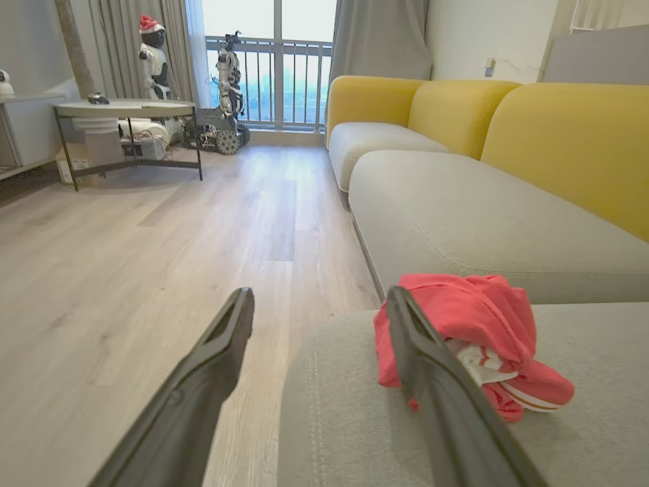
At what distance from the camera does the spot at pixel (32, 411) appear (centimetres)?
68.1 cm.
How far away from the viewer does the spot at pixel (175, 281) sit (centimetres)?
115.4 cm.
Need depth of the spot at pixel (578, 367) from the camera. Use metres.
0.371 m.
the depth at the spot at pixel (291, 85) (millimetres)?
3614 mm.
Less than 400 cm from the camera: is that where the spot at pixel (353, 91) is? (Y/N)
Y.
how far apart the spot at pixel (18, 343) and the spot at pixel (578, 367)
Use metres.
1.190 m.
